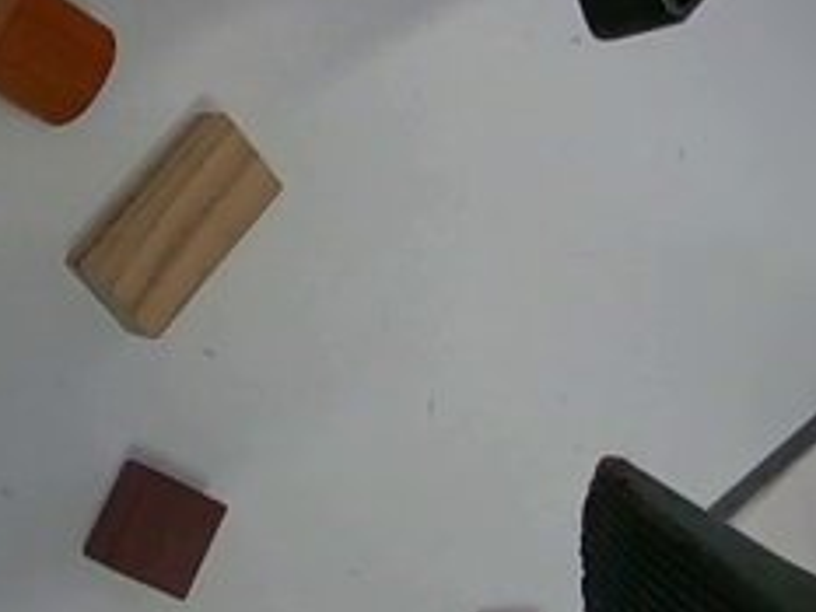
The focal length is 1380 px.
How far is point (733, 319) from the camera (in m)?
0.535
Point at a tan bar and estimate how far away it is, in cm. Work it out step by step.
Position in the image: (180, 222)
Edges: (102, 305), (251, 143)
Size in pixels = sqrt((251 - 102)**2 + (305 - 143)**2) = 220 px
Real size ~ 6.3 cm
Depth = focal length * real size / size in pixels = 1380 * 6.3 / 220 = 39.5 cm
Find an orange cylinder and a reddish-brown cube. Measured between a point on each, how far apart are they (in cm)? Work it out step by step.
Orange cylinder: at (40, 47), depth ~ 33.4 cm
Reddish-brown cube: at (148, 526), depth ~ 38.2 cm
Offset in the image plane ~ 12.6 cm
Depth offset = 38.2 - 33.4 = 4.8 cm
Distance = sqrt(offset in the image plane**2 + depth offset**2) = sqrt(12.6**2 + 4.8**2) = 13.5 cm
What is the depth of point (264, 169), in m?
0.389
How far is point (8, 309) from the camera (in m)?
0.364
